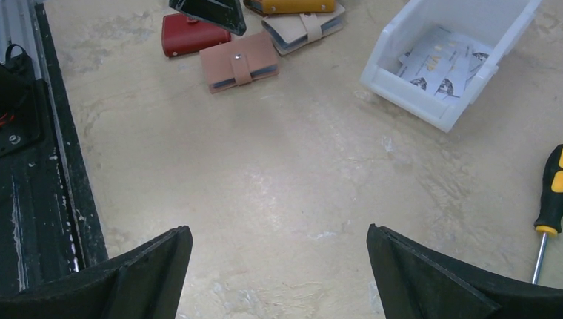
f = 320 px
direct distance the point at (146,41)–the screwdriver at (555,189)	59.1cm
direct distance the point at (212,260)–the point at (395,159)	24.2cm
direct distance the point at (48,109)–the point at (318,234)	45.5cm
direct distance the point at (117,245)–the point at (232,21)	29.1cm
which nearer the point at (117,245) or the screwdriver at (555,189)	the screwdriver at (555,189)
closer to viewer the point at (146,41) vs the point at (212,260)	the point at (212,260)
